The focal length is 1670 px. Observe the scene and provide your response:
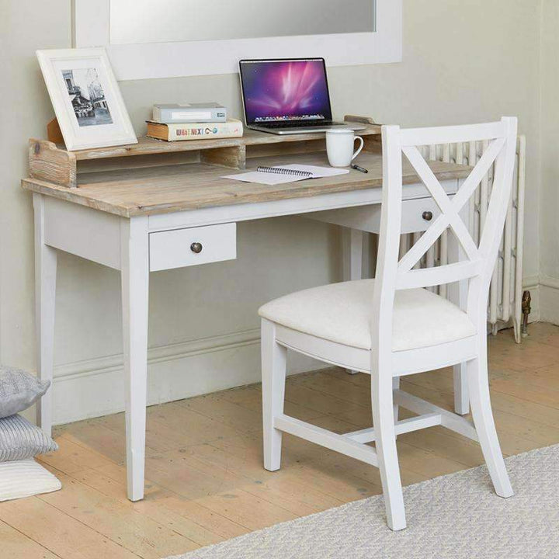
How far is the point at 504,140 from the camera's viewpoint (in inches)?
142

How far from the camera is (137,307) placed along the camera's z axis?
3665 millimetres

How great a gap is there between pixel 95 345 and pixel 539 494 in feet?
4.51

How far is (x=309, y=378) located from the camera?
17.2 feet

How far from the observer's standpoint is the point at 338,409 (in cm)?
480

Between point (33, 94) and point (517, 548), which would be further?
point (33, 94)

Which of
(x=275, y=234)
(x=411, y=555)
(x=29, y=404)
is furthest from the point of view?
(x=275, y=234)

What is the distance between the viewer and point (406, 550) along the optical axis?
3.43 meters

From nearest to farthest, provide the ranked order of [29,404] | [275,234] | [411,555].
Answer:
1. [411,555]
2. [29,404]
3. [275,234]

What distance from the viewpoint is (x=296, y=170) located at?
419cm

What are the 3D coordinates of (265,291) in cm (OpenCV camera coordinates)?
(-4, 4, 513)

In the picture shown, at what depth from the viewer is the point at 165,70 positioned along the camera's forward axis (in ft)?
14.8

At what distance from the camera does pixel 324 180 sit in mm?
4097

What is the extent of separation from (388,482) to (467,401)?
4.23ft

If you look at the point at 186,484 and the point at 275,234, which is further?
the point at 275,234

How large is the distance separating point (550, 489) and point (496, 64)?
2.18 meters

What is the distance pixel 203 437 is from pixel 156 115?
866mm

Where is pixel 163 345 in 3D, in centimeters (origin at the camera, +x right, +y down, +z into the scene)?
(-34, 19, 482)

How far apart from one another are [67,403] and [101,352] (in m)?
0.17

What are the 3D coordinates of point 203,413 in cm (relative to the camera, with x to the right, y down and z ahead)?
(-22, 38, 473)

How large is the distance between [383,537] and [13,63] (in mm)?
1520

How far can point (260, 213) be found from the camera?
390 centimetres
